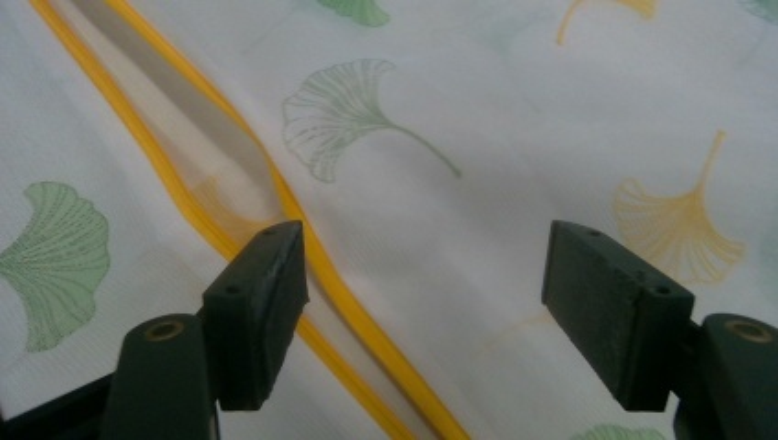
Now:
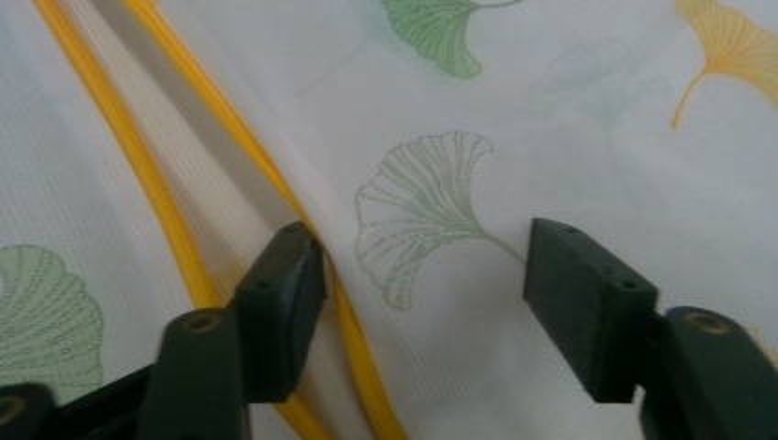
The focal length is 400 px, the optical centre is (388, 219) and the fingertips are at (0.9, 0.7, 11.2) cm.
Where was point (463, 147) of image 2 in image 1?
[369, 68]
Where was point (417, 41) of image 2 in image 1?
[336, 4]
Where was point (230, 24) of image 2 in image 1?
[188, 13]
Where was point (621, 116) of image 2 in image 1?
[511, 39]
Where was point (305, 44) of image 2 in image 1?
[248, 20]
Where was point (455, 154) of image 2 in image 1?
[363, 73]
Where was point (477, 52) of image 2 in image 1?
[385, 6]
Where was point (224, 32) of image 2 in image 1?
[184, 19]
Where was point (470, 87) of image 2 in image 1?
[380, 32]
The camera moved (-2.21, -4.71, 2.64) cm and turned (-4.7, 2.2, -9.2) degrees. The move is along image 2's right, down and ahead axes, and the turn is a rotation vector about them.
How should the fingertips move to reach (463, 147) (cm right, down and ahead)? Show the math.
Match in image 1: (369, 68)
Lens distortion: small
With the camera's turn undone = (369, 68) rotated by (4.7, -2.2, 9.2) degrees = (381, 27)
Disparity in y = 27 − 147 = -120 px
Pixels from centre = 27 − 219 = -192 px
Depth = (focal length × move down − pixels from centre × move ahead) ÷ disparity = (400 × (-4.71) − (-192) × 2.64) ÷ (-120) = (-1884 − (-506.88)) ÷ (-120) = -1377.12 ÷ (-120) = 11.5 cm
Right of the camera = (x − centre x) × depth ÷ focal length = (463 − 388) × 11.5 ÷ 400 = 2.2 cm
Down from the camera = (y − centre y) × depth ÷ focal length = (147 − 219) × 11.5 ÷ 400 = -2.1 cm
From the fingertips = (right, down, depth) − fingertips = (2.2, -2.1, 11.5) − (0.9, 0.7, 11.2) = (1.3, -2.8, 0.3) cm
Would the fingertips close on that exact spot? no
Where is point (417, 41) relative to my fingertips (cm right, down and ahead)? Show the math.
Match in image 1: (336, 4)
Lens distortion: small
With the camera's turn undone = (336, 4) rotated by (4.7, -2.2, 9.2) degrees = (357, -49)
Disparity in y = -49 − 41 = -90 px
Pixels from centre = -49 − 219 = -268 px
Depth = (focal length × move down − pixels from centre × move ahead) ÷ disparity = (400 × (-4.71) − (-268) × 2.64) ÷ (-90) = (-1884 − (-707.52)) ÷ (-90) = -1176.48 ÷ (-90) = 13.1 cm
Right of the camera = (x − centre x) × depth ÷ focal length = (417 − 388) × 13.1 ÷ 400 = 0.9 cm
Down from the camera = (y − centre y) × depth ÷ focal length = (41 − 219) × 13.1 ÷ 400 = -5.8 cm
From the fingertips = (right, down, depth) − fingertips = (0.9, -5.8, 13.1) − (0.9, 0.7, 11.2) = (0.0, -6.5, 1.9) cm
Would the fingertips close on that exact spot? no
